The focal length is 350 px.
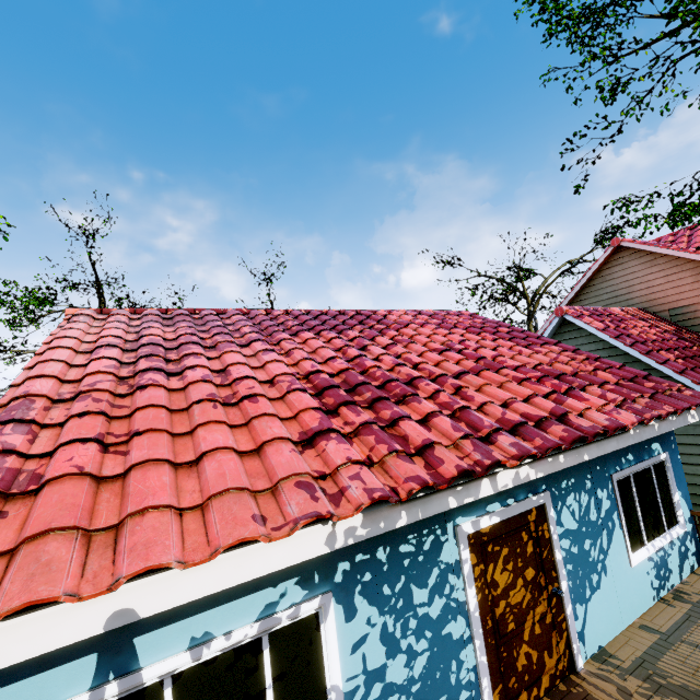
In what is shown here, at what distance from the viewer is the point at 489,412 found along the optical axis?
15.7 feet

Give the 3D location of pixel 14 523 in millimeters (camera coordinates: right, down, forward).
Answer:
(-2286, 1182, 2387)

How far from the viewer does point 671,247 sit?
12734 millimetres

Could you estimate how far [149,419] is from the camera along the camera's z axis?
3521mm

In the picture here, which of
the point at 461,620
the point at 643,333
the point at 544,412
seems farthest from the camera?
the point at 643,333

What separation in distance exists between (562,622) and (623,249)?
14877 mm

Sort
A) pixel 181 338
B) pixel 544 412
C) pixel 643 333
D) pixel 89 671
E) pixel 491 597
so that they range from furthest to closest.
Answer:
pixel 643 333 > pixel 181 338 > pixel 544 412 > pixel 491 597 > pixel 89 671

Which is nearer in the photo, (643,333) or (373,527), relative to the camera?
(373,527)

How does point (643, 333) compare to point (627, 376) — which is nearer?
point (627, 376)

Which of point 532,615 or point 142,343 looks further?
point 142,343

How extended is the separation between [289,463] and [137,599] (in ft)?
4.48

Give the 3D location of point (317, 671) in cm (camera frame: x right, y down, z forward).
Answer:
(-29, 289, 315)

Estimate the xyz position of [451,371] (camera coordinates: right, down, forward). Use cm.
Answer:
(175, 37, 606)

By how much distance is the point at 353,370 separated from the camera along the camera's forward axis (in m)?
5.52

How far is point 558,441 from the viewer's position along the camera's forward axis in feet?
13.7

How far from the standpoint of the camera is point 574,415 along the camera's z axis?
16.4ft

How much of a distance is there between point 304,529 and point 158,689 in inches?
62.5

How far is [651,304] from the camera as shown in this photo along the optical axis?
13.5 meters

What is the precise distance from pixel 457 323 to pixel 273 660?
812cm

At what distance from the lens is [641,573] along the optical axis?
18.3 ft

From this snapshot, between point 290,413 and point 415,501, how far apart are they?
173cm

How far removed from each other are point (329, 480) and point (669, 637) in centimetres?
572

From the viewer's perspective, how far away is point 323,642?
3193 millimetres
